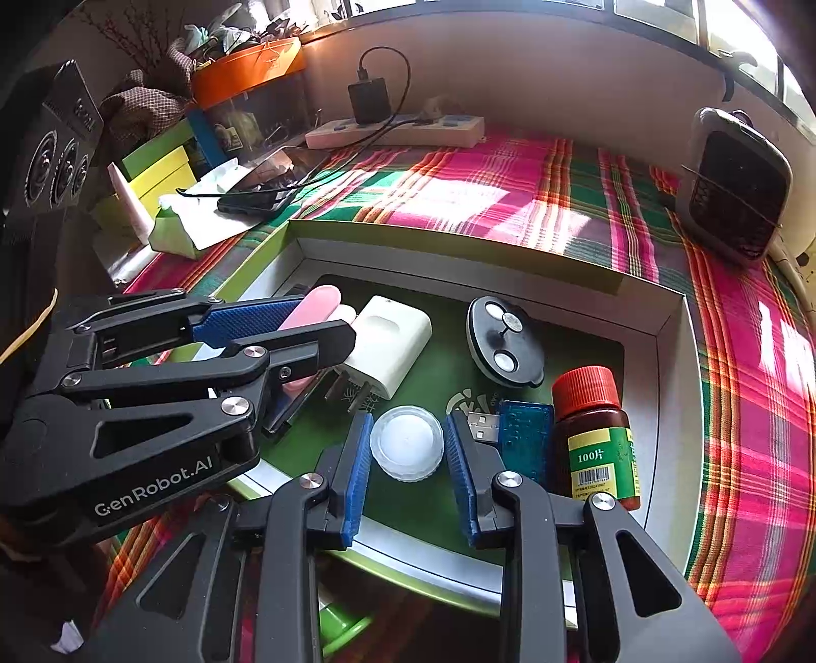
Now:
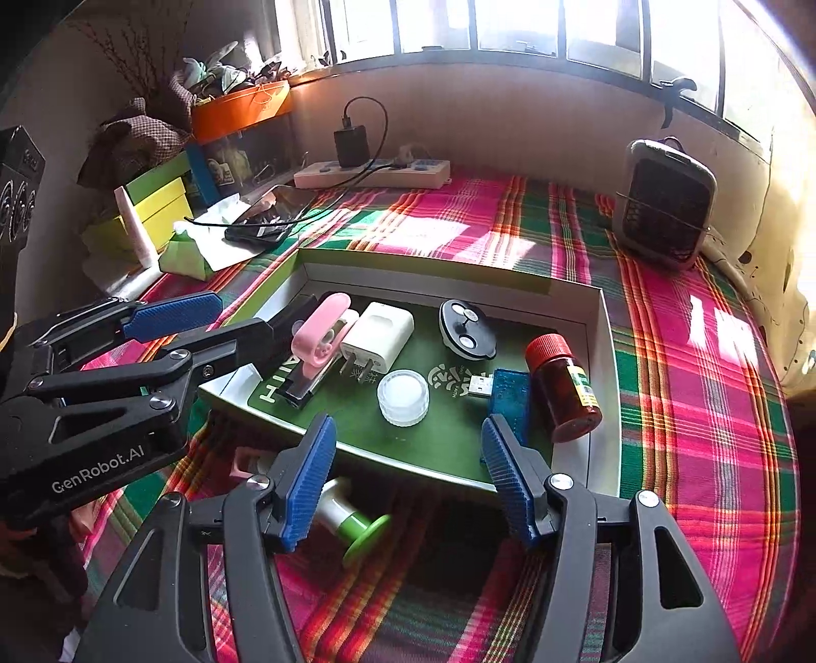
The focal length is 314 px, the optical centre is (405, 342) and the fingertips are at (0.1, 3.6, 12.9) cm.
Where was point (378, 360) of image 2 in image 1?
[376, 384]
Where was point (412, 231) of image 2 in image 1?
[438, 196]
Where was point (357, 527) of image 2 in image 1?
[334, 623]
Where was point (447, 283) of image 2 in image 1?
[479, 269]
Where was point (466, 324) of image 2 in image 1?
[505, 335]
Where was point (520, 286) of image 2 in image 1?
[577, 280]
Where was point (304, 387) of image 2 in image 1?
[278, 416]
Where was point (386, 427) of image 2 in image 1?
[383, 479]
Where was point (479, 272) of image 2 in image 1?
[522, 256]
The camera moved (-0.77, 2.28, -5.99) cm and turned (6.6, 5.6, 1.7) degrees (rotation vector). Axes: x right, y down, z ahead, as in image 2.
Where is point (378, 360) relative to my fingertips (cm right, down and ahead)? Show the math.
Same point in image 1: (376, 384)
Lens distortion: small
Corrected for the turn = (376, 384) rotated by (-6.6, -5.6, -1.7) degrees = (345, 424)
Disparity in y = 424 - 360 = 64 px
Pixels from centre = 424 - 342 = 82 px
Depth = (focal length * move down - pixels from centre * move ahead) / disparity = (314 * 2.28 - 82 * (-5.99)) / 64 = (715.92 - (-491.18)) / 64 = 1207.1 / 64 = 18.9 cm
Right of the camera = (x - centre x) * depth / focal length = (378 - 405) * 18.9 / 314 = -1.6 cm
Down from the camera = (y - centre y) * depth / focal length = (360 - 342) * 18.9 / 314 = 1.1 cm
Offset = (right, down, depth) - fingertips = (-1.6, 1.1, 18.9) - (0.1, 3.6, 12.9) = (-1.7, -2.5, 6.0) cm
If I closed now, would that point be between the fingertips? no
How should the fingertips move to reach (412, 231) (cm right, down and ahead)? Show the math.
Same point in image 1: (438, 196)
Lens distortion: small
Corrected for the turn = (438, 196) rotated by (-6.6, -5.6, -1.7) degrees = (403, 238)
Disparity in x = 403 - 412 = -9 px, too small to triangulate
Depth by eye ≈ 32.2 cm
Right of the camera ≈ 0.7 cm
Down from the camera ≈ -11.8 cm
Offset = (right, down, depth) - fingertips = (0.7, -11.8, 32.2) - (0.1, 3.6, 12.9) = (0.6, -15.4, 19.3) cm
If I closed now, would that point be between the fingertips? no
